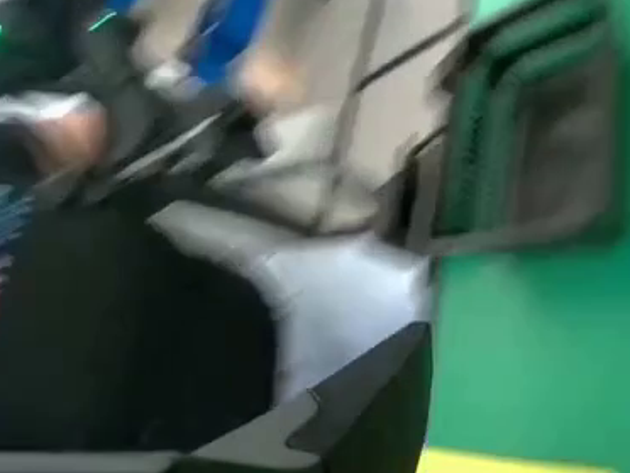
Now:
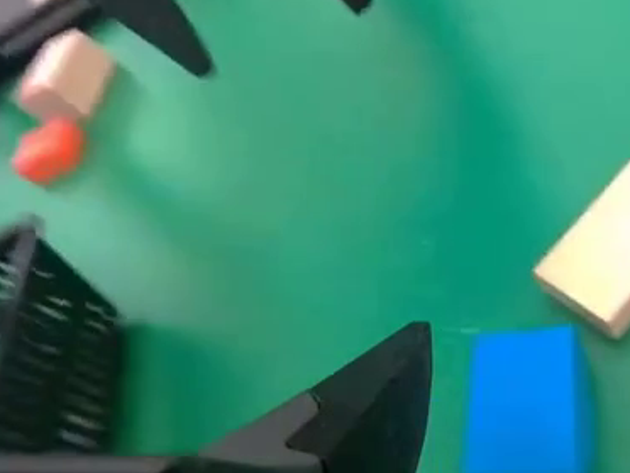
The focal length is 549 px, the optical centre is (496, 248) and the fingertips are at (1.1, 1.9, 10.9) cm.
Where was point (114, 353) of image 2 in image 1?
[624, 99]
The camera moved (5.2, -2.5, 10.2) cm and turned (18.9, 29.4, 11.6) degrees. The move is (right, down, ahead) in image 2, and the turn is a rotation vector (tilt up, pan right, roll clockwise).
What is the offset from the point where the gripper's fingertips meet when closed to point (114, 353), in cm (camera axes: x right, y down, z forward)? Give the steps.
Match in image 1: (624, 99)
Lens distortion: small
Without the rotation = (624, 99) rotated by (-18.9, -29.4, -11.6) degrees = (321, 292)
Disparity in x = 321 - 114 = 207 px
Pixels from centre = 321 - 496 = -175 px
Depth = (focal length * move right - pixels from centre * move ahead) / disparity = (549 * 5.2 - (-175) * 10.2) / 207 = (2854.8 - (-1785)) / 207 = 4639.8 / 207 = 22.4 cm
Right of the camera ≈ -15.8 cm
Down from the camera ≈ 4.3 cm
Offset = (right, down, depth) - fingertips = (-15.8, 4.3, 22.4) - (1.1, 1.9, 10.9) = (-16.9, 2.4, 11.5) cm
Between the fingers? no
